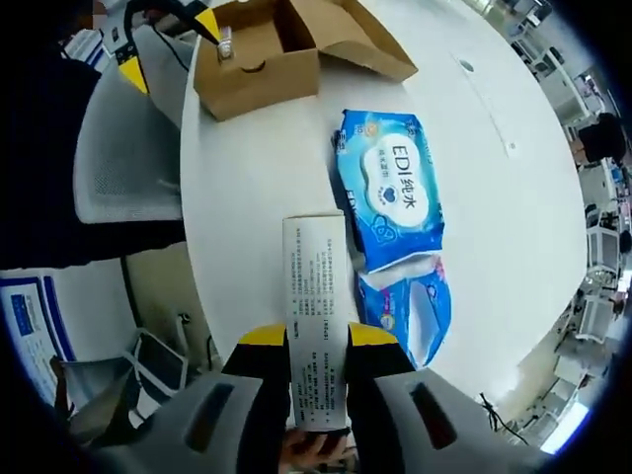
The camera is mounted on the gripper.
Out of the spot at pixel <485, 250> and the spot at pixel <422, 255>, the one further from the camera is the spot at pixel <485, 250>.
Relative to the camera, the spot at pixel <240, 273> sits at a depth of 245 millimetres.
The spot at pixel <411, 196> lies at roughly 212 millimetres from the camera.
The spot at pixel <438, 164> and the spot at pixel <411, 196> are 97 millimetres apart.
